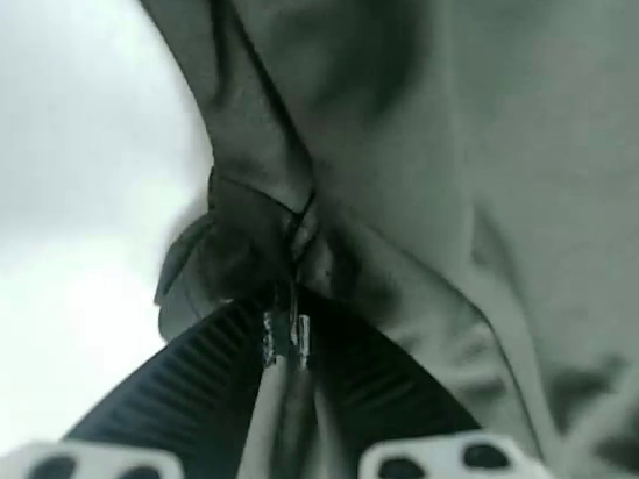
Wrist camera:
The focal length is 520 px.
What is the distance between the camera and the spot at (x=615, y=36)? about 10.8cm
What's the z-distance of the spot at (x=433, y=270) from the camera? about 12.6cm
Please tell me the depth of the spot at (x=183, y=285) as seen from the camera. about 13.1cm
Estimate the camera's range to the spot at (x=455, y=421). about 8.7cm
